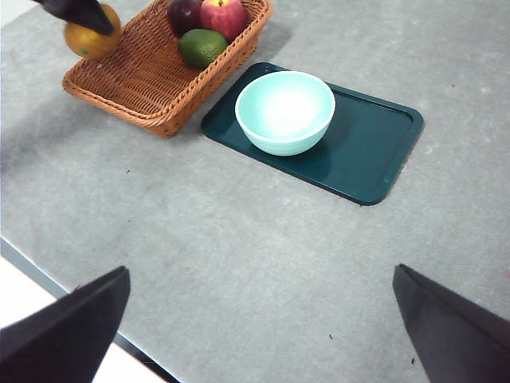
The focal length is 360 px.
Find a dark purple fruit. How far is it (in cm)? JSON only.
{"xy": [183, 12], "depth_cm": 54.4}
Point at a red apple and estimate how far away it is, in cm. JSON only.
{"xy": [224, 16], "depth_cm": 52.5}
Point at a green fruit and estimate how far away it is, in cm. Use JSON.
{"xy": [201, 45], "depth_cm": 51.5}
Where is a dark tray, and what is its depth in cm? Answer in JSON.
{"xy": [358, 159], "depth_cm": 44.5}
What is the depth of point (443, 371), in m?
0.095
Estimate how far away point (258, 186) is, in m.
0.443
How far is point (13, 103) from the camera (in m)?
0.574
